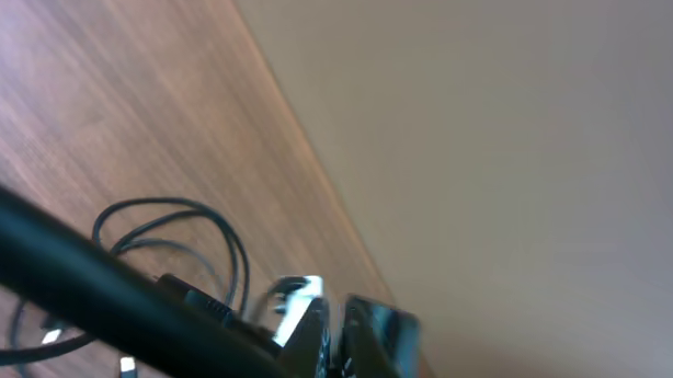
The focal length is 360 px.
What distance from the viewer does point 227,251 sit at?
1.560ft

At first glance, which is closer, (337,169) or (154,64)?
(154,64)

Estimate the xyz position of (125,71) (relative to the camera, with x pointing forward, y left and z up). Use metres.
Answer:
(0.402, 0.239, 0.133)

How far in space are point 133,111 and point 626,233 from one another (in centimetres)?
67.0

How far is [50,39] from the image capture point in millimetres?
349

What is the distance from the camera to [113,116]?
385 millimetres

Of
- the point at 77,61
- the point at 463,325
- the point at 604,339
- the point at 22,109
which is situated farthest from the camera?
the point at 463,325

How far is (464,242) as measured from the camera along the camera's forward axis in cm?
63.1

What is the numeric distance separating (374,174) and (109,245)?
1.346 ft

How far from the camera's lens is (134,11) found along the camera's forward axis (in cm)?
42.1

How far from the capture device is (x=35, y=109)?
1.084ft

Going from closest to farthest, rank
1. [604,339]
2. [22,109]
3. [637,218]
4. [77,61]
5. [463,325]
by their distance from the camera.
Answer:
[22,109], [77,61], [637,218], [604,339], [463,325]

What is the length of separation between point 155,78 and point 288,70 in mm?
216

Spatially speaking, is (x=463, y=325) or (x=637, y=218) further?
(x=463, y=325)

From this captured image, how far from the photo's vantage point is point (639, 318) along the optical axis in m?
0.569

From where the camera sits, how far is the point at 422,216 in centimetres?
63.7

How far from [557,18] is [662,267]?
397mm

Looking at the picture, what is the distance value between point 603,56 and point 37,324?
0.628 meters

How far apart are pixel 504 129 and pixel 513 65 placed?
89 mm

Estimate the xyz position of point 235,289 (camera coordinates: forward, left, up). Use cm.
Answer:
(47.5, 13.6, -13.5)

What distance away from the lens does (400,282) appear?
768 millimetres

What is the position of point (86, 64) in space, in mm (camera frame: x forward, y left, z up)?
(370, 262, 131)

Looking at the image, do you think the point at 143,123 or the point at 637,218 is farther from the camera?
the point at 637,218
